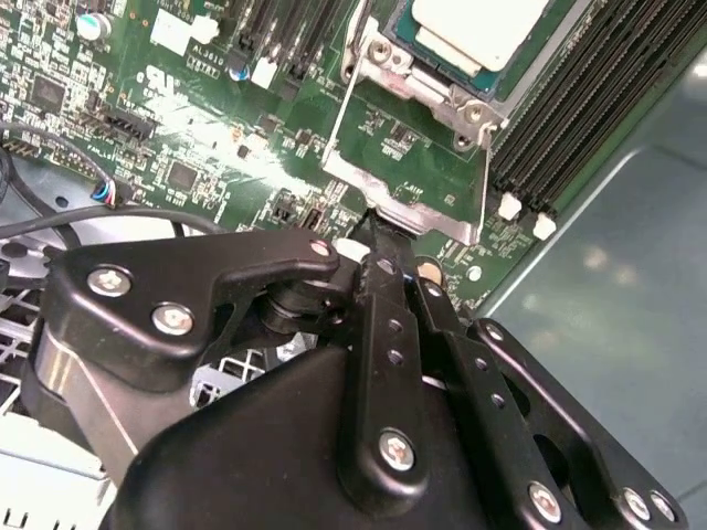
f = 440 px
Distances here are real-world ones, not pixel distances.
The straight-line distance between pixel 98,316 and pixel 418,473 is 5.1 centimetres.
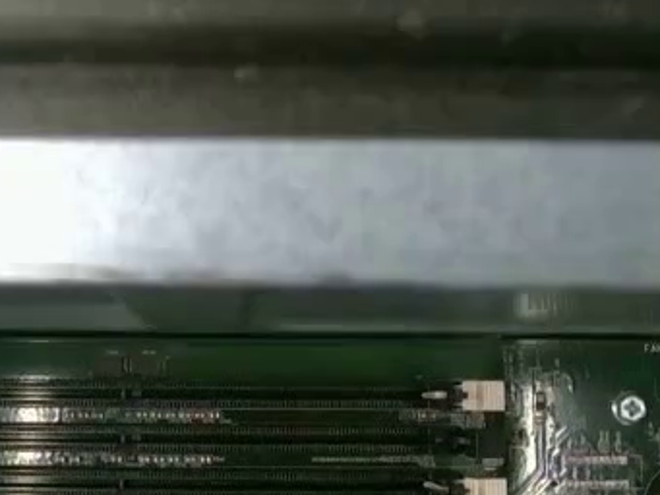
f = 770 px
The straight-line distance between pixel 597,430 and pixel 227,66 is 17.3 centimetres.
